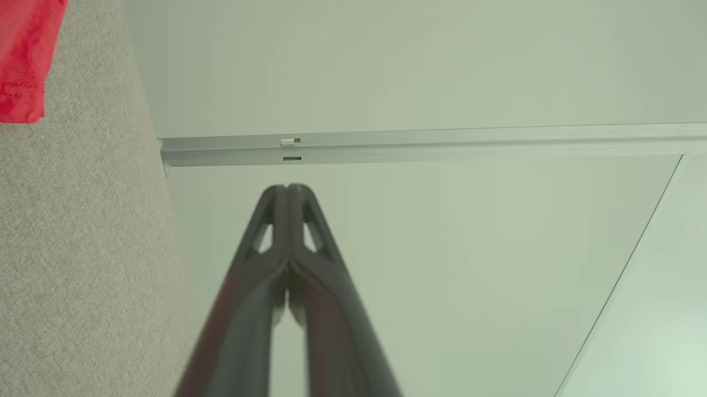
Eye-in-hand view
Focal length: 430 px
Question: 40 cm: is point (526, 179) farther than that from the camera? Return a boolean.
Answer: true

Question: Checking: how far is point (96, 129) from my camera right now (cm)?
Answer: 24.7 cm

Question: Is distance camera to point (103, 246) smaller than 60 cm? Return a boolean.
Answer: true

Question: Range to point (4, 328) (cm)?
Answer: 16.4 cm

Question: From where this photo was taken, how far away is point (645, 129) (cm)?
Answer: 76.8 cm

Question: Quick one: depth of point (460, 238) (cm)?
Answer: 92.7 cm

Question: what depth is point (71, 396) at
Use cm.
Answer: 21.4 cm

